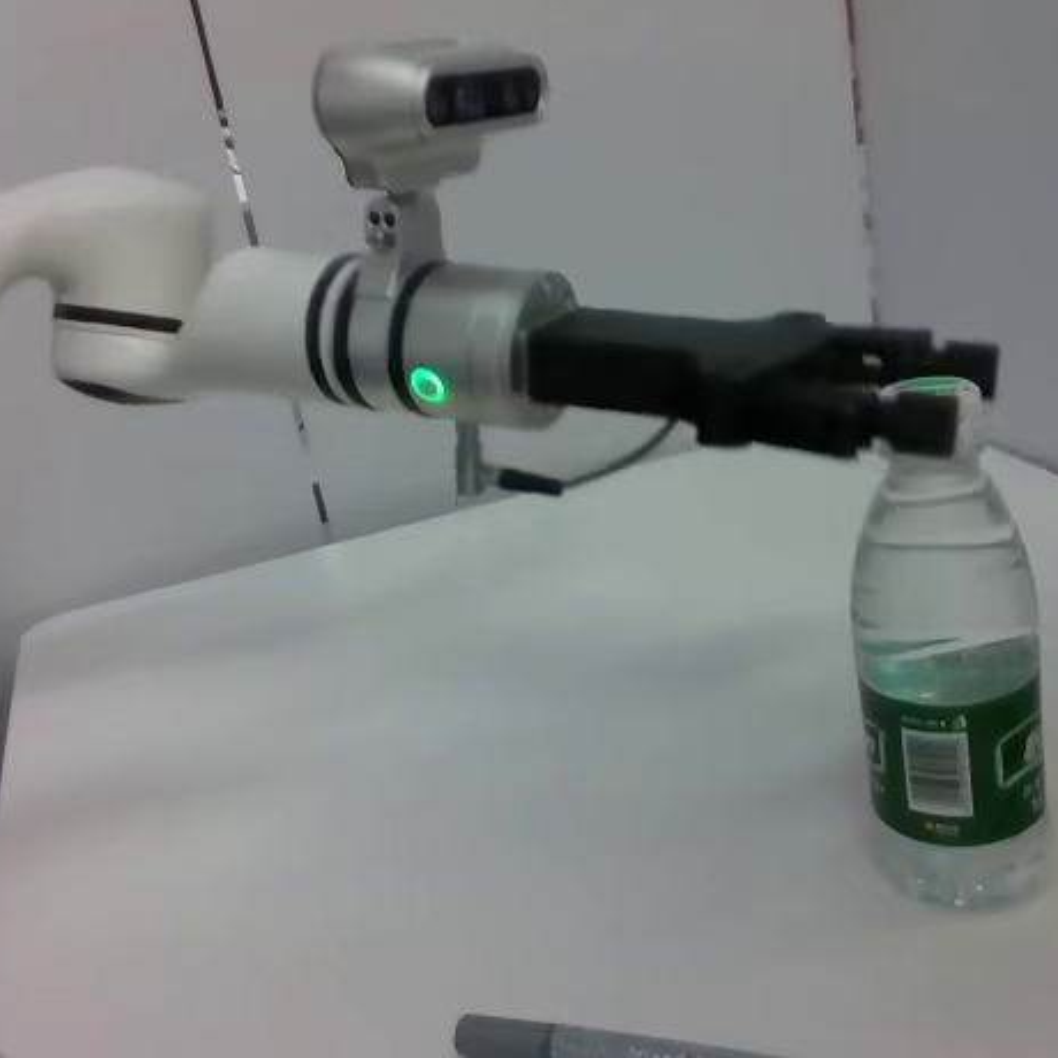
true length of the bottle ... 180mm.
